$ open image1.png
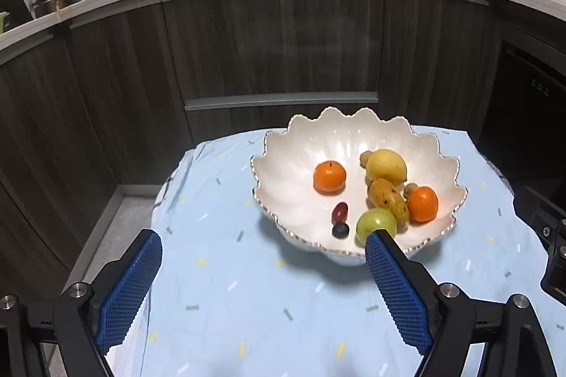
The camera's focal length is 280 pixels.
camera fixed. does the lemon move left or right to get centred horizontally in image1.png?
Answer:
left
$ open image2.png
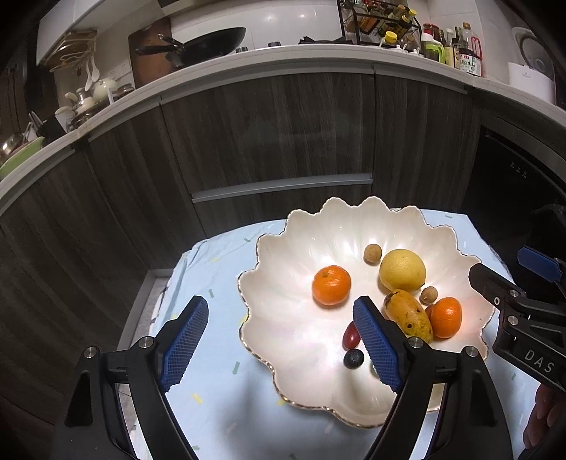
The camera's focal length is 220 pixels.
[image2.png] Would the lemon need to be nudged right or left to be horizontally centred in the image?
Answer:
left
